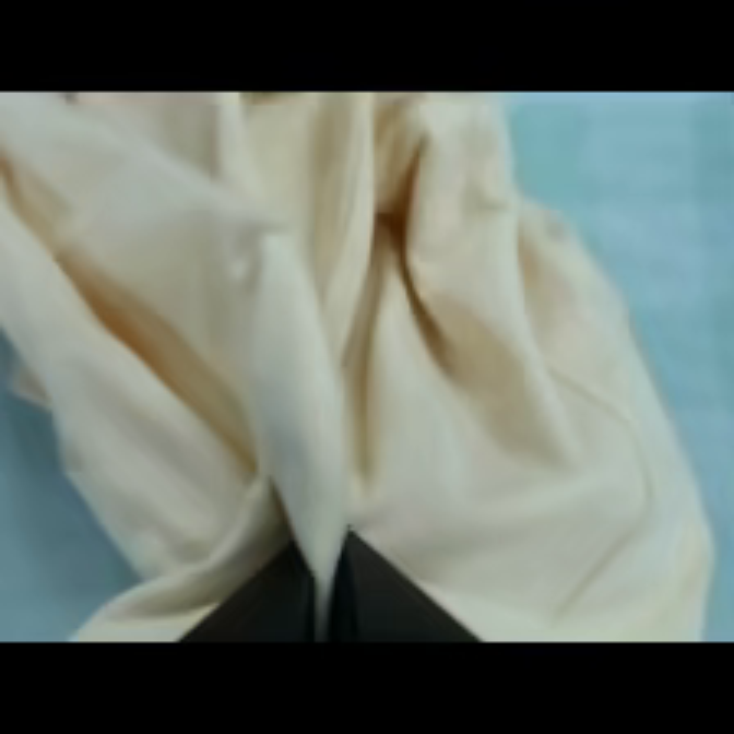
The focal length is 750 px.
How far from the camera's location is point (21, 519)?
26.7 centimetres

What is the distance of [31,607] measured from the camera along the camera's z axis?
262 millimetres
